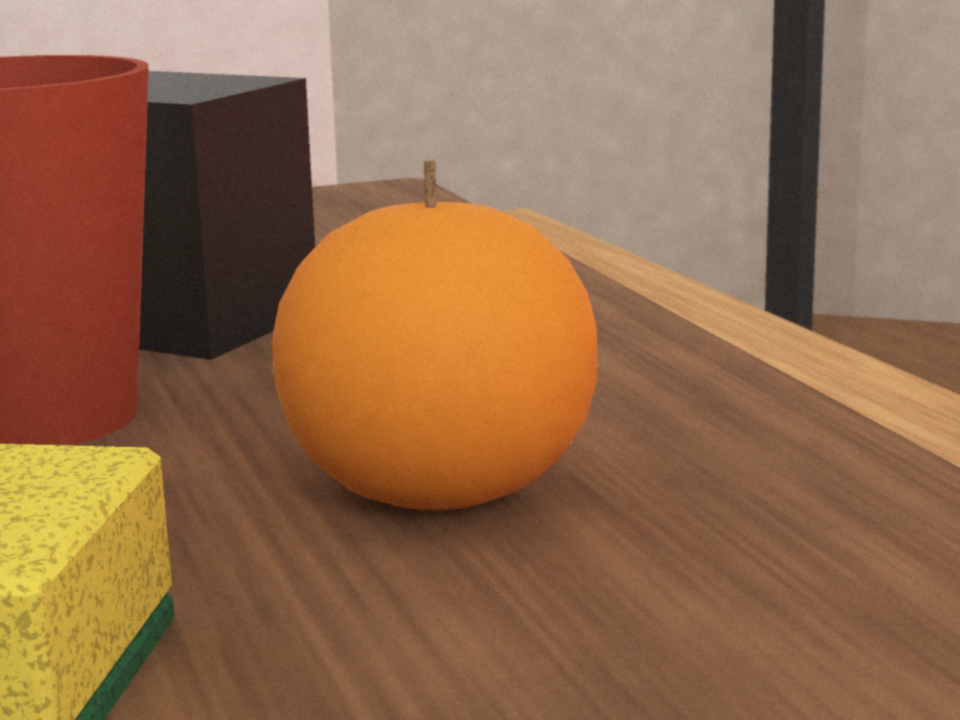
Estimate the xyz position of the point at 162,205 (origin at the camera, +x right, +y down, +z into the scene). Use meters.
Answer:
(-0.093, -0.045, 0.476)

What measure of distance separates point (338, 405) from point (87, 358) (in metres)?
0.10

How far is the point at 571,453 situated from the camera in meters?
0.40

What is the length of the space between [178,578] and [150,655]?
0.111ft

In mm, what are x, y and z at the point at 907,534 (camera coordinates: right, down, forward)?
(92, 38, 349)

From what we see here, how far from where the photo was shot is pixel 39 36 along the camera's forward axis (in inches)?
34.29

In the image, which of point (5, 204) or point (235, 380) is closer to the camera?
point (5, 204)

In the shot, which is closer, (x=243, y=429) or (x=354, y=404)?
(x=354, y=404)

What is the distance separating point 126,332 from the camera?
0.42 metres

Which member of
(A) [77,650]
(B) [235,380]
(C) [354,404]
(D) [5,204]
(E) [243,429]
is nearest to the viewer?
(A) [77,650]

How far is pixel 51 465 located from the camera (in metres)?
0.30

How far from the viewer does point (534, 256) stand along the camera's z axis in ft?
1.14

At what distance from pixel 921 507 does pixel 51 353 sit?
0.21 m

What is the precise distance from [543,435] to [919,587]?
0.08 m

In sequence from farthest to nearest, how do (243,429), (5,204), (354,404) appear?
(243,429), (5,204), (354,404)

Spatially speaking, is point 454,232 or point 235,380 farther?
point 235,380

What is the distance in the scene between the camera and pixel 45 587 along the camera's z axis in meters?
0.25

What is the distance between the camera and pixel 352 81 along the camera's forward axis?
3.16m

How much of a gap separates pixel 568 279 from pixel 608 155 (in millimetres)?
2716

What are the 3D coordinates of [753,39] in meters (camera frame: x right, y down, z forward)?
(0.489, -0.572, 2.886)

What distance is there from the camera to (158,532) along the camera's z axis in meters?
0.31

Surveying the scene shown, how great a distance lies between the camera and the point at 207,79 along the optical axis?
0.51m

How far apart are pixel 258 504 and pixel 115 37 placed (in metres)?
0.57
